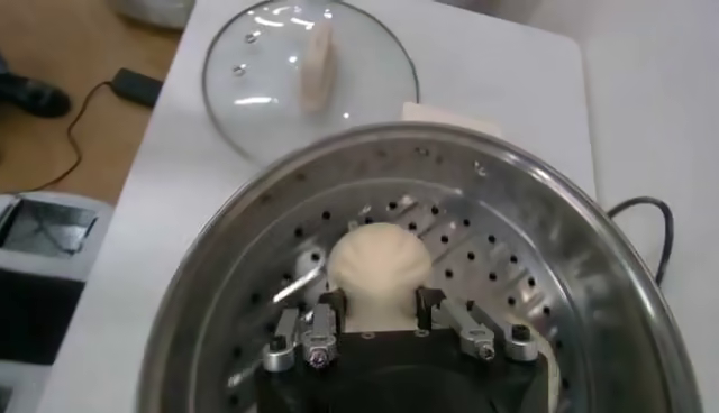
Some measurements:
[request] Depth-wise, which is further back, the point at 19,328 or the point at 381,229? Tell me briefly.
[reply] The point at 19,328 is the farther one.
[request] Depth to the point at 470,139, please. (in mm) Tell me briefly.
[reply] Roughly 259 millimetres.
[request] Find out if the point at 193,110 is farther than 700 millimetres from the camera
(yes/no)
[reply] No
[request] Is the point at 247,223 set back farther from the camera than the point at 169,18? (yes/no)
[reply] No
[request] What's the camera's distance to the point at 27,61, in mm? Tell me briefly.
[reply] About 1254 millimetres from the camera.
